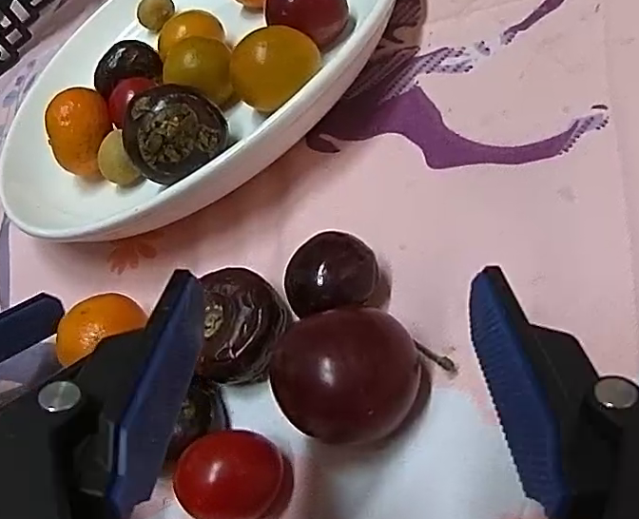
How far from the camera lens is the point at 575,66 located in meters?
0.193

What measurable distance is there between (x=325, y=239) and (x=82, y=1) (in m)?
0.425

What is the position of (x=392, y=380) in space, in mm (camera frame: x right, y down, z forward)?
(18, 31, 146)

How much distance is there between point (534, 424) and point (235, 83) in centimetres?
19.8

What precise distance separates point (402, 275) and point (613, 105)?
0.093 m

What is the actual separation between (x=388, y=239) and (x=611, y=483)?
0.460 ft

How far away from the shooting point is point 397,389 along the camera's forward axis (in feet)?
0.481

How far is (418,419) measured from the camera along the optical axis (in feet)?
0.533

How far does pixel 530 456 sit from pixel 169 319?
6.7cm

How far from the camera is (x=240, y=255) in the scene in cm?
22.8

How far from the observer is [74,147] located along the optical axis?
0.887ft

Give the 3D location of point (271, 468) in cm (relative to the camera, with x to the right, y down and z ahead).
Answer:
(-1.4, 6.0, 16.1)

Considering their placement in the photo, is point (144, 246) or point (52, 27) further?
point (52, 27)

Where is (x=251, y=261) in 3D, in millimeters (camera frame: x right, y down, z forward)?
(-26, 1, 224)

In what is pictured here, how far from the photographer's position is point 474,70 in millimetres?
217

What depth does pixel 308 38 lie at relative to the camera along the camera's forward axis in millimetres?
231

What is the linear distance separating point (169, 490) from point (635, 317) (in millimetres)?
157

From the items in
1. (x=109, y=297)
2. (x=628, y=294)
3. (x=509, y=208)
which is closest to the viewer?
(x=628, y=294)

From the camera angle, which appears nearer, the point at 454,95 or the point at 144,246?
the point at 454,95

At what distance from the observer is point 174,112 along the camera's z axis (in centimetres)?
22.5

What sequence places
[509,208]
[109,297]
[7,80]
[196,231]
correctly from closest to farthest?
[509,208]
[109,297]
[196,231]
[7,80]

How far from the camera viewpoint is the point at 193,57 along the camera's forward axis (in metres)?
0.253

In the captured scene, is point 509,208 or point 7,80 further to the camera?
point 7,80
